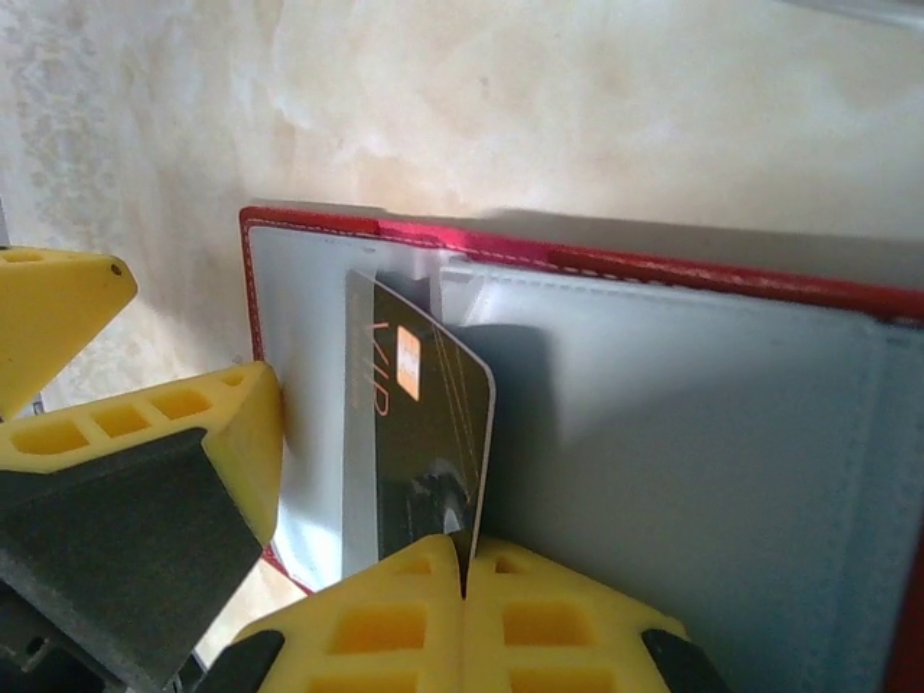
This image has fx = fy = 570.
Would a 3 centimeters advance of the TCP along its approach vector fall short of the black VIP credit card? No.
Relative to the gripper's current aim, how far over and up or down is the black VIP credit card? Round it. Reply in plain English. In the plane at right angles to the fingers, the tool must move to align with the black VIP credit card by 1 centimeter left and 2 centimeters up.
